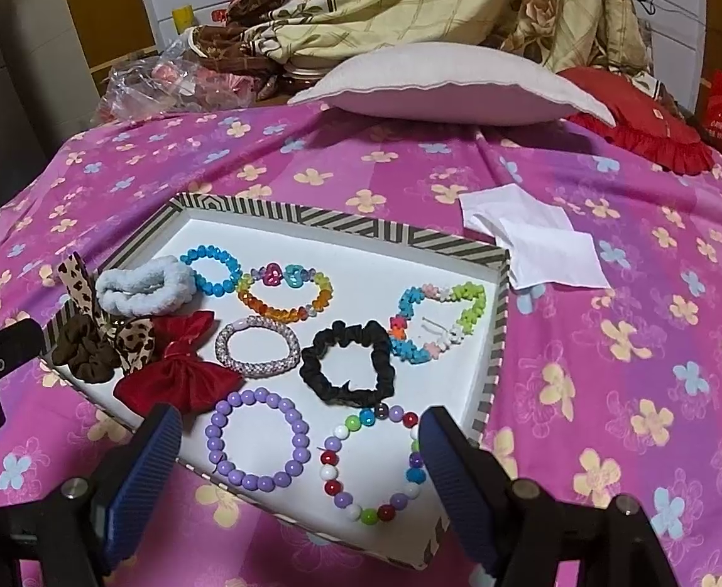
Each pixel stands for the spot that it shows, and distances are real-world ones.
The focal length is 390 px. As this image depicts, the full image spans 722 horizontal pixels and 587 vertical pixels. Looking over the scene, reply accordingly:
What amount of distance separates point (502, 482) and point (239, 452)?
18.0cm

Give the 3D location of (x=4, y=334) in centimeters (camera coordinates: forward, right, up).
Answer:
(10.9, -14.8, -1.6)

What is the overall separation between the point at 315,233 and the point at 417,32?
60.8 centimetres

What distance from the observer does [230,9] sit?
2.477 ft

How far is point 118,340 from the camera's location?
0.777ft

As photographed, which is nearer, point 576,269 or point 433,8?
point 576,269

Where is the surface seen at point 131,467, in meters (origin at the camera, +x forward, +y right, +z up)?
(0.068, -0.050, -0.039)

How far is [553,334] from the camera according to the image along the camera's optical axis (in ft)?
0.83

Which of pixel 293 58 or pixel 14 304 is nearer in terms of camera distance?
pixel 14 304

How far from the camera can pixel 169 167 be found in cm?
50.2

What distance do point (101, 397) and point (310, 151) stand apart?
1.283 feet

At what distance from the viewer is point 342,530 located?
0.18 meters

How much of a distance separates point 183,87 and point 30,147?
0.81 metres

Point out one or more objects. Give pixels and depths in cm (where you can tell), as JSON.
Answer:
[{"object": "soft bedspread", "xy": [660, 381]}, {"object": "purple bead bracelet", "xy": [257, 438]}, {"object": "striped tray", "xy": [493, 340], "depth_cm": 24.0}]

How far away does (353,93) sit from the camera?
41.8cm

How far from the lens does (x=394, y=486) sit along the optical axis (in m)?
0.20

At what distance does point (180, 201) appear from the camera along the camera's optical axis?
368mm

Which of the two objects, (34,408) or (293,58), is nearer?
(34,408)
